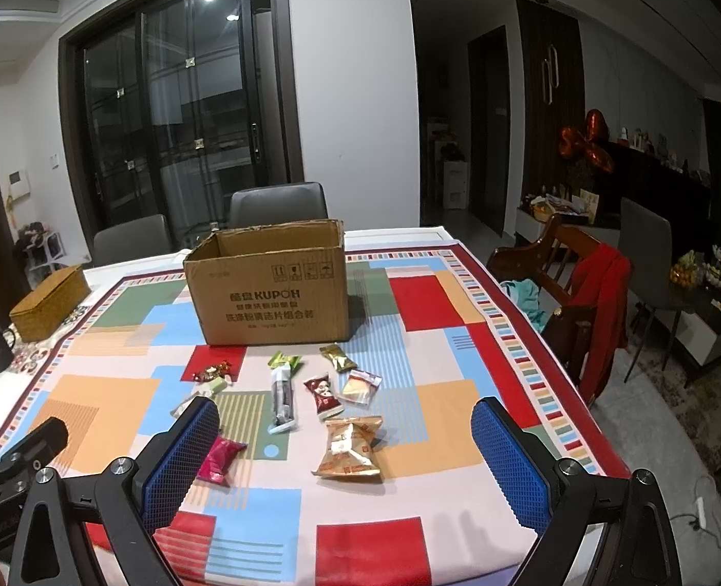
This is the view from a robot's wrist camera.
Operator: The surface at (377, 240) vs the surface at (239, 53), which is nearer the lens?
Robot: The surface at (377, 240)
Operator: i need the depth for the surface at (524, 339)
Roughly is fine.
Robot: 46 centimetres
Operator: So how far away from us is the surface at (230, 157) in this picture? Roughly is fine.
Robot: 154 centimetres
